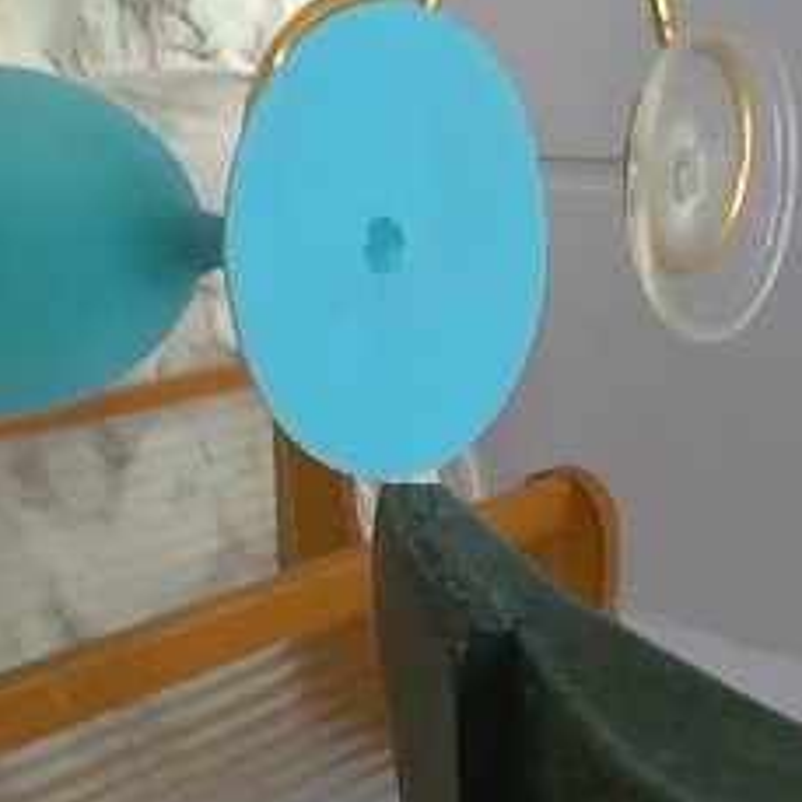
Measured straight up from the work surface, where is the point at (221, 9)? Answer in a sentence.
Its height is 0 millimeters.
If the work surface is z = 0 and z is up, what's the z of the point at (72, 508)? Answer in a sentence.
It's 0 millimeters up.
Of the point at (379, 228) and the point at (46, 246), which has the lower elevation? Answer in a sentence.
The point at (46, 246) is lower.
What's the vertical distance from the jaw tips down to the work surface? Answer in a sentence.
The drop is 335 millimeters.
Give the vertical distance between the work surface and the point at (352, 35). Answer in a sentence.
Its height is 305 millimeters.
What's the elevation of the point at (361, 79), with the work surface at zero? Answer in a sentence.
It's 305 millimeters up.
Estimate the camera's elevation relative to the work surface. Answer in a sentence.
It's 446 millimeters up.
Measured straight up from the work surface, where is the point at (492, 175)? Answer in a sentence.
Its height is 306 millimeters.
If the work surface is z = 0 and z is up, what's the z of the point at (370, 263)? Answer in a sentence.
Its height is 302 millimeters.
